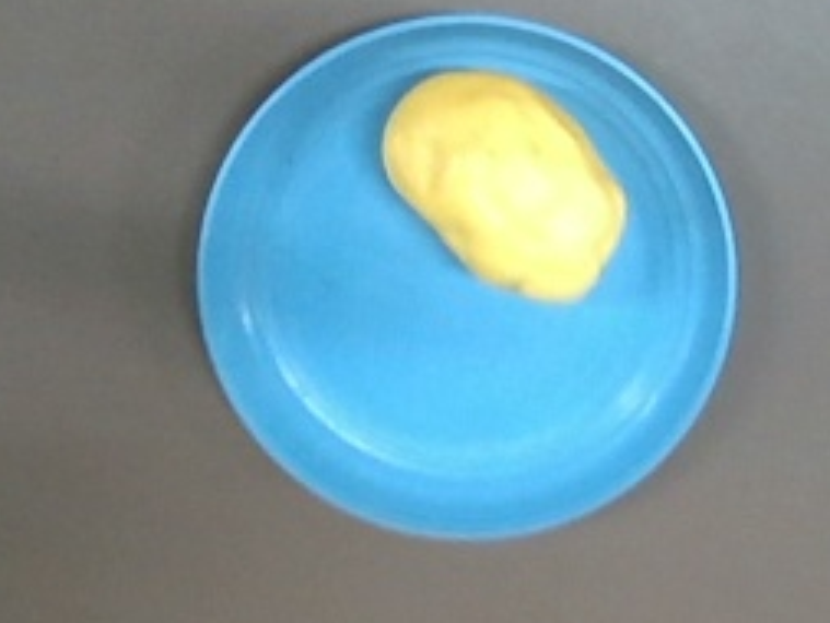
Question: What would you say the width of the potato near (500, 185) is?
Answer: 2.3 in

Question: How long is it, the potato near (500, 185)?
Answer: 3.5 in

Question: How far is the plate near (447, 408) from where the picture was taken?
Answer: 19.2 in

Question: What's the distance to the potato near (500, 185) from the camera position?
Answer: 16.5 in

